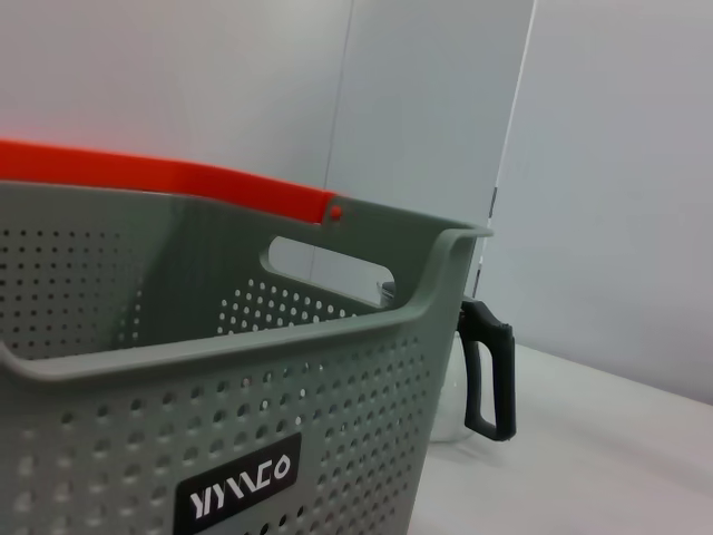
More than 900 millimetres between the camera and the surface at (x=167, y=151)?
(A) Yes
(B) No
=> (B) No
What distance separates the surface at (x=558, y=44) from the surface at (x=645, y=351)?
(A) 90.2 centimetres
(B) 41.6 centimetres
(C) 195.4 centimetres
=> (B) 41.6 centimetres
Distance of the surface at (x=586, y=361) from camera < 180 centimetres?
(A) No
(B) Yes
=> (B) Yes
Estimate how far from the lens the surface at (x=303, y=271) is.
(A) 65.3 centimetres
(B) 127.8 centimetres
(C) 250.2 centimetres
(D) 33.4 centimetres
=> (A) 65.3 centimetres
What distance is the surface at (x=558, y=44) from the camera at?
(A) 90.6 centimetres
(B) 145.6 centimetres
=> (A) 90.6 centimetres
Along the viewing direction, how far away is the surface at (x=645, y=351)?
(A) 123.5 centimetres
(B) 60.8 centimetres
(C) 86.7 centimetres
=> (C) 86.7 centimetres
